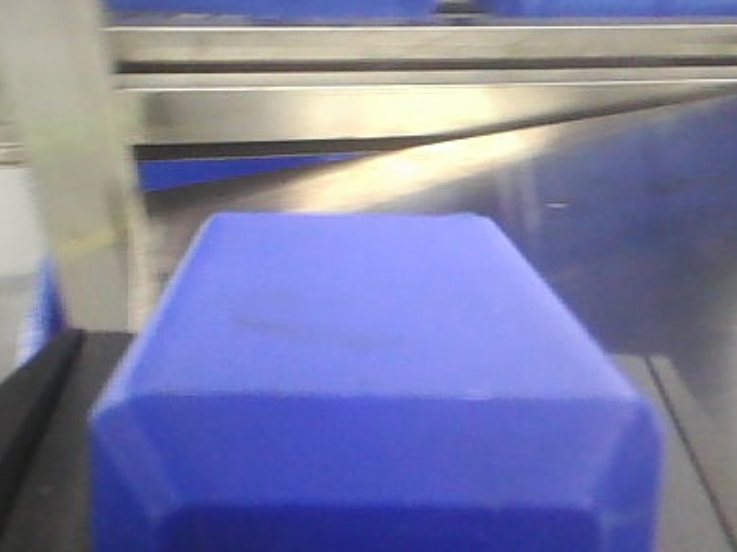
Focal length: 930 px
- Which object has the greater depth, the spot at (x=545, y=245) or the spot at (x=596, y=368)?
- The spot at (x=545, y=245) is more distant.
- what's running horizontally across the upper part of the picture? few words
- shiny metal rails
- Please estimate how far the spot at (x=370, y=162) lies from the upright post seen at (x=46, y=81).
- Around 0.214m, point to point.
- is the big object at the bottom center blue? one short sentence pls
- Yes, it's blue.
- Which is closer: the spot at (x=556, y=196), the spot at (x=506, y=390)?
- The spot at (x=506, y=390) is closer to the camera.
- Guess how far the upright post seen at (x=46, y=81) is from the lens.
- Depth: 0.547m.
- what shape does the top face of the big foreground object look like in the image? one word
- Trapezoid
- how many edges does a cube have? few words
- 12 edges
